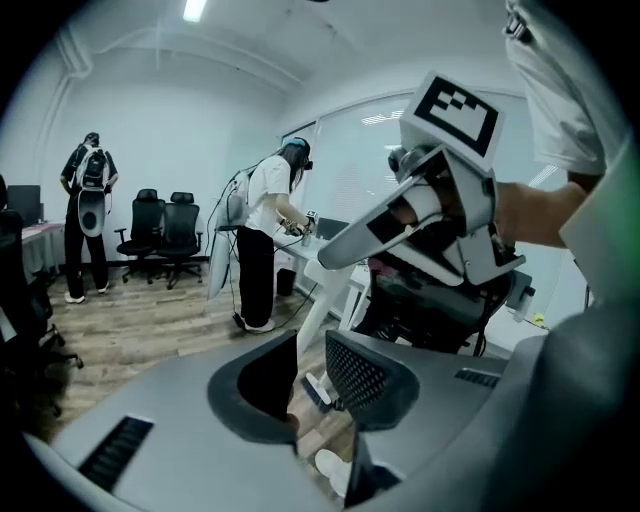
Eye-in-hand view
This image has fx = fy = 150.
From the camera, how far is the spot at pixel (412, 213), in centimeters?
The camera is 9.3 cm from the spot at pixel (412, 213).
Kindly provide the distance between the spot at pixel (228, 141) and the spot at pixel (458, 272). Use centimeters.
Around 301.1 cm, point to point.
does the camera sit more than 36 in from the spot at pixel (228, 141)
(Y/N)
Y
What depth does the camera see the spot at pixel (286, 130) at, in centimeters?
The depth is 211.5 cm.
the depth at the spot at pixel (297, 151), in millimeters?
The camera is 900 mm from the spot at pixel (297, 151).
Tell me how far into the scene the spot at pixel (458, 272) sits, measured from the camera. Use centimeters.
I'd say 10.7 cm.
